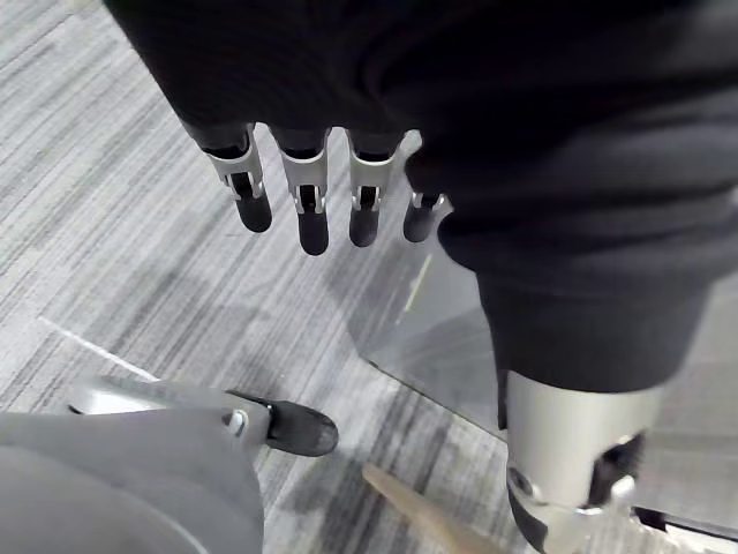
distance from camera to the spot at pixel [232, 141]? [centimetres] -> 9.9 cm
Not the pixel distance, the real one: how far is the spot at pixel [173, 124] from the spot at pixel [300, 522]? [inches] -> 26.8 in
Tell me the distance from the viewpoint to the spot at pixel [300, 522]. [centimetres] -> 49.1 cm
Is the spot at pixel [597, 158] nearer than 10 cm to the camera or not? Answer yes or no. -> Yes
